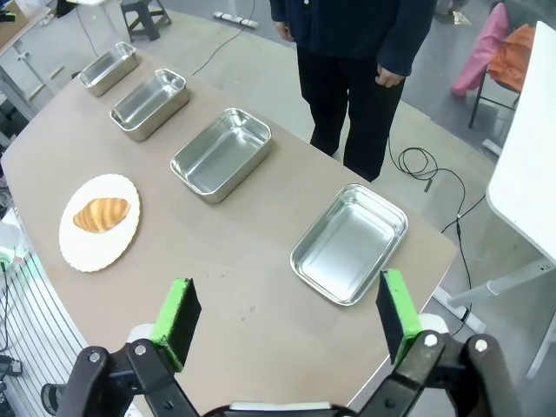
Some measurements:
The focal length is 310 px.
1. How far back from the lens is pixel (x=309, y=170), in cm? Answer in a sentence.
It's 59.6 cm away.
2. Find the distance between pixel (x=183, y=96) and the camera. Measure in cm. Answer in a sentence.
Its depth is about 68.3 cm.
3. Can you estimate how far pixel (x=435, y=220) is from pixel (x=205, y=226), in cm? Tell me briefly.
Estimated: 128.5 cm.
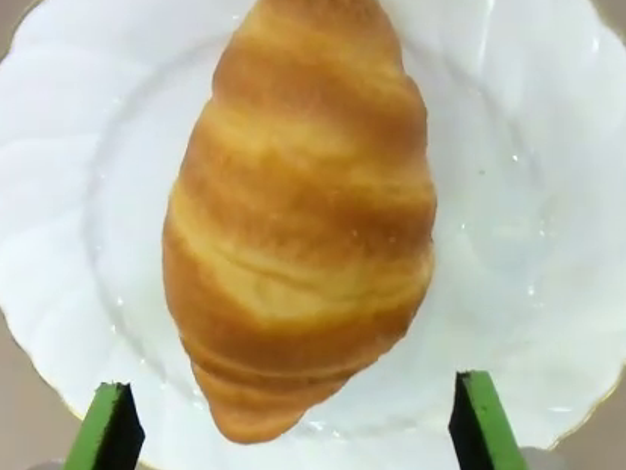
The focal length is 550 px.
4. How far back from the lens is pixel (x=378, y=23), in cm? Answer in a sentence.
It's 11.1 cm away.
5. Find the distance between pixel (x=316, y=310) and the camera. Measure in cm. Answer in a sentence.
Its depth is about 11.8 cm.
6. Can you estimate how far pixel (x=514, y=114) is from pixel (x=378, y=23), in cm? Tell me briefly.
Estimated: 4.5 cm.
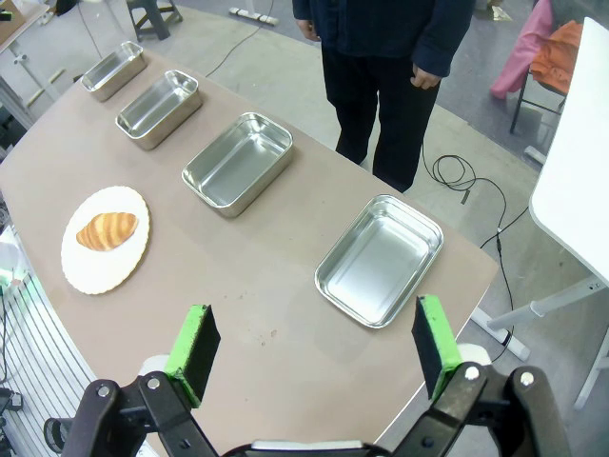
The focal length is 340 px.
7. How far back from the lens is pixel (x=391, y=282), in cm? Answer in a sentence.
It's 51.5 cm away.
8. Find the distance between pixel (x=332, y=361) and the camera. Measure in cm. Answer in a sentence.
Its depth is about 47.7 cm.
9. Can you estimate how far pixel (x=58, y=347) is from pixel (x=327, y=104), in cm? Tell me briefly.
Estimated: 173.8 cm.
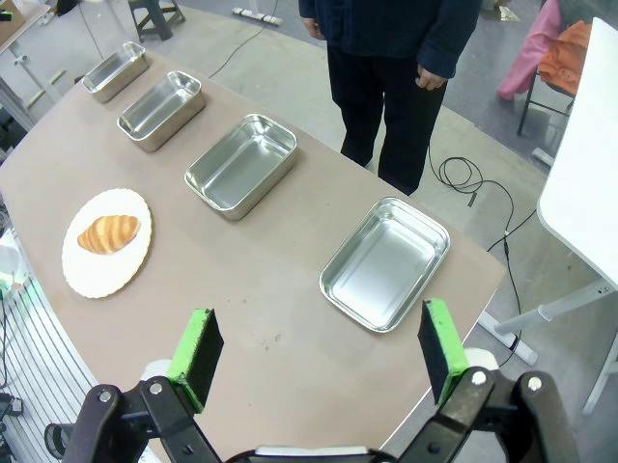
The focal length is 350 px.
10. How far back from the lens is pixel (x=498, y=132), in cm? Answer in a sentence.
It's 169.0 cm away.
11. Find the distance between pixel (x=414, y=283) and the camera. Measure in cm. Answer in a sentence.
Its depth is about 51.2 cm.
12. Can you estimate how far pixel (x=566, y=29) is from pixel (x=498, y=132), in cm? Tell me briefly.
Estimated: 73.0 cm.
